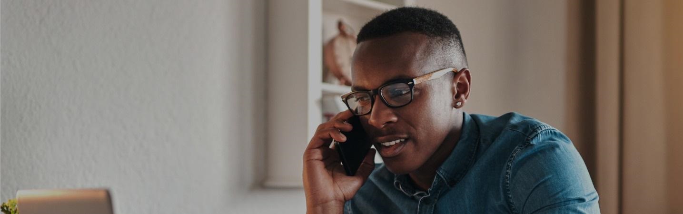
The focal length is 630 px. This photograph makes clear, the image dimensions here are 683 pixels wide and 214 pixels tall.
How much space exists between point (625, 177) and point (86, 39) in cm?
211

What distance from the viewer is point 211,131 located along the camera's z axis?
6.68 feet

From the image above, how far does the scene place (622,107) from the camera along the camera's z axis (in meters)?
2.63

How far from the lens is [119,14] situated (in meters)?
1.79

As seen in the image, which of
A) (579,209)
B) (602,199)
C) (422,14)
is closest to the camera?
(579,209)

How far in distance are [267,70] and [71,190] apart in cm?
127

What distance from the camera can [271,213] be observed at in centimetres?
218

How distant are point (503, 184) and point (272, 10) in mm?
1187

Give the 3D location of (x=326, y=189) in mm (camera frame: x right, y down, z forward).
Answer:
(-34, 193, 1469)

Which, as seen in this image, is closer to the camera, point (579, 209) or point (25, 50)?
point (579, 209)

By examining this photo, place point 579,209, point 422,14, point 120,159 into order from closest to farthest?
point 579,209
point 422,14
point 120,159

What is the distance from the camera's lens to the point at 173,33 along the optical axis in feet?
6.35

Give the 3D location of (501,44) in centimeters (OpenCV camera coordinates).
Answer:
(81, -31, 320)

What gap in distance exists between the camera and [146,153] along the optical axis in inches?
73.2

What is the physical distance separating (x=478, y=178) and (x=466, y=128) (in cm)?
15

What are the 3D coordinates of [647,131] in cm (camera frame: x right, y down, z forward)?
(122, 10, 251)

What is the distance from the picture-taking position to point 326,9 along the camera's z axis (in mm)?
2322

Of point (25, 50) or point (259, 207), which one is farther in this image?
point (259, 207)

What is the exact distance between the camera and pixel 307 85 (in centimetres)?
211

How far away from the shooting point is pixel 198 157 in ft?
6.57

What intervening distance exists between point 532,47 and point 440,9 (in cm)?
55

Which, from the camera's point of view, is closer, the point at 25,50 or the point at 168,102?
the point at 25,50

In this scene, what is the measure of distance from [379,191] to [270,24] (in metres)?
0.86
